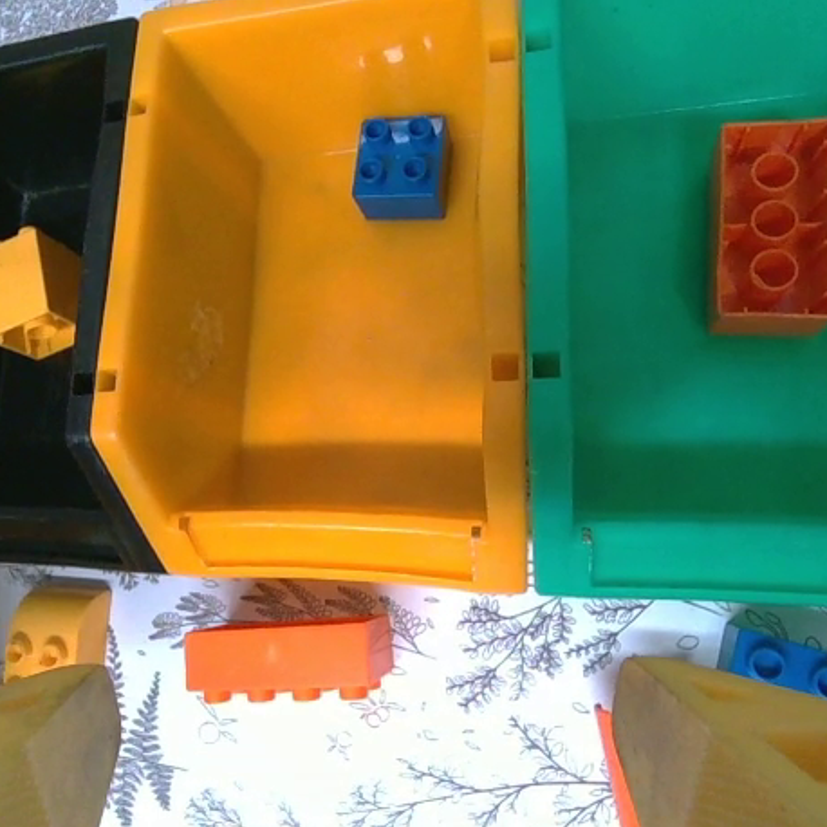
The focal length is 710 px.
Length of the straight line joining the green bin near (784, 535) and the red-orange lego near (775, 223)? 101 mm
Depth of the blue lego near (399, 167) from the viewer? 249 mm
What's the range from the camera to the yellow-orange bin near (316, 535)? 215 mm
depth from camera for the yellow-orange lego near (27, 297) 275 mm
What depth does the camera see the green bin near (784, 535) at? 179 mm
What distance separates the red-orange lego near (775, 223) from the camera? 217 mm
